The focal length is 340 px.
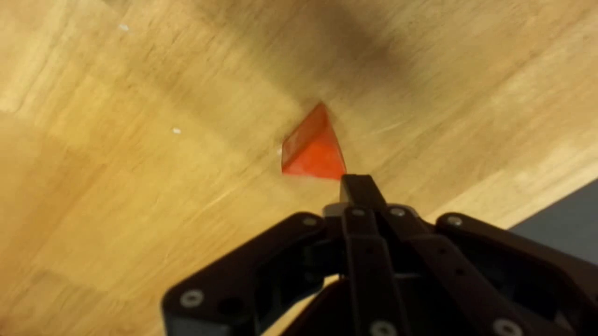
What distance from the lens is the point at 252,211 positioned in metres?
0.298

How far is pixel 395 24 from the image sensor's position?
0.701ft

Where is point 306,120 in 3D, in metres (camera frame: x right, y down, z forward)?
(0.004, -0.035, 0.245)

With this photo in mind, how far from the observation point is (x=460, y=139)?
10.43 inches

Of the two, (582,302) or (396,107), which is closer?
(582,302)

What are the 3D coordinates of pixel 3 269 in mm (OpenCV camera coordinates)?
(-284, 95, 328)

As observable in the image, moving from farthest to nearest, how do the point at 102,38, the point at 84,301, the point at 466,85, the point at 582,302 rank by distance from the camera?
the point at 84,301, the point at 466,85, the point at 102,38, the point at 582,302

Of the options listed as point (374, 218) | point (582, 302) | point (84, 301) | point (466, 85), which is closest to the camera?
point (582, 302)

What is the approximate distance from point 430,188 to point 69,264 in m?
0.342

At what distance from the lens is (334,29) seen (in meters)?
0.214

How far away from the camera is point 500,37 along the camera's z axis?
0.725ft

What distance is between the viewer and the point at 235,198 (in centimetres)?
28.9

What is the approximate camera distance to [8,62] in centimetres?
21.7

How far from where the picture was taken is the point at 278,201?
0.962 feet

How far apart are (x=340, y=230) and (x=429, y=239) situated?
31 mm

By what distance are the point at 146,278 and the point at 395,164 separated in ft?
0.872

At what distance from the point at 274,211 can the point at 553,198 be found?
9.74 inches

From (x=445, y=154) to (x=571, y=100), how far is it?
0.093m

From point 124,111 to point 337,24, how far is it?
0.513 ft

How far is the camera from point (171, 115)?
0.243 metres

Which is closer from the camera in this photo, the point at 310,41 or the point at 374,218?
the point at 374,218

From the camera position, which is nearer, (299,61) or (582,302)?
(582,302)

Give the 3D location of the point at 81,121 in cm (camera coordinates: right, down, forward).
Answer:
(-15.5, -3.4, 24.3)
